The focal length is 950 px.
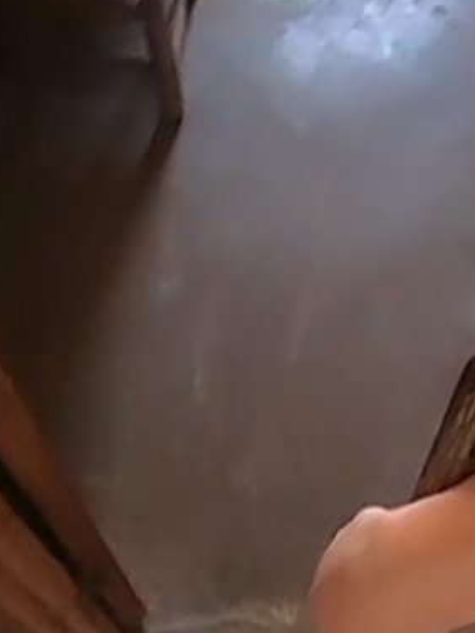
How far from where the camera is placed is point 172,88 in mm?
1854

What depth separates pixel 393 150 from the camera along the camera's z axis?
70.49 inches

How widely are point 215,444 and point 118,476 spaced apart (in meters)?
0.182

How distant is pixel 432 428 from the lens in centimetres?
165.3

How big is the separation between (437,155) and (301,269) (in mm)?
359

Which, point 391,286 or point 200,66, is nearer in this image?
point 391,286

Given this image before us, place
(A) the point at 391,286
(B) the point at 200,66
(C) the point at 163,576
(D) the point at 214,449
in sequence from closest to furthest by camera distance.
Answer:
(C) the point at 163,576
(D) the point at 214,449
(A) the point at 391,286
(B) the point at 200,66

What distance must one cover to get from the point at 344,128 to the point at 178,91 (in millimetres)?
336

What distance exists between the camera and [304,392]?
1626 mm

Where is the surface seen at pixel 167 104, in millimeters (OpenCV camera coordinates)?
(-140, -416, 1928)

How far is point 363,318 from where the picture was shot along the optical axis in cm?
168.8

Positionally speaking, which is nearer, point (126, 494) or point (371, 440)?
point (126, 494)

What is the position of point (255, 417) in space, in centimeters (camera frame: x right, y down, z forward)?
(3.1, 16.9, 157.5)

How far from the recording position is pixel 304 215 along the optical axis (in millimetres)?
1739

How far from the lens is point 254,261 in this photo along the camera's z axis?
1.656 metres

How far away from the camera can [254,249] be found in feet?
5.479

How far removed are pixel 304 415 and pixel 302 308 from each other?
19.0 cm

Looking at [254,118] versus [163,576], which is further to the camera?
[254,118]

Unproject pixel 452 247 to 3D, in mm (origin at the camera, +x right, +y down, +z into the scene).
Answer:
(393, -124, 1757)

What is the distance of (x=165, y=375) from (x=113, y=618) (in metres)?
0.431

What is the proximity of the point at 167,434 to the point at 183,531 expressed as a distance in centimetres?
15.8

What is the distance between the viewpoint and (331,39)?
75.94 inches

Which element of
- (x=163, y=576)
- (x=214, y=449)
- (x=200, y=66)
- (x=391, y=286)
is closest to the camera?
(x=163, y=576)
